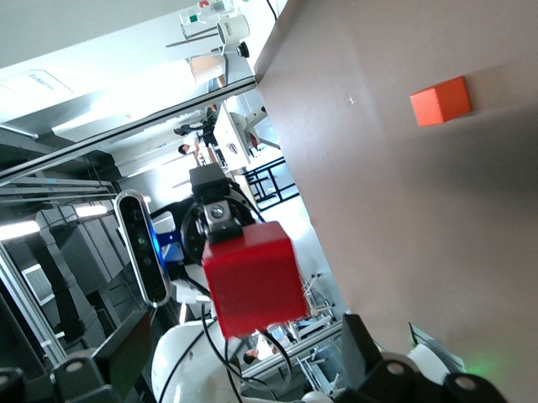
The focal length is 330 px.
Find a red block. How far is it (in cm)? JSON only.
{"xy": [443, 101], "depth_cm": 42.3}
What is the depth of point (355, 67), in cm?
64.7
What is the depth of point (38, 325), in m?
1.227
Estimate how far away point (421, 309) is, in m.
0.797
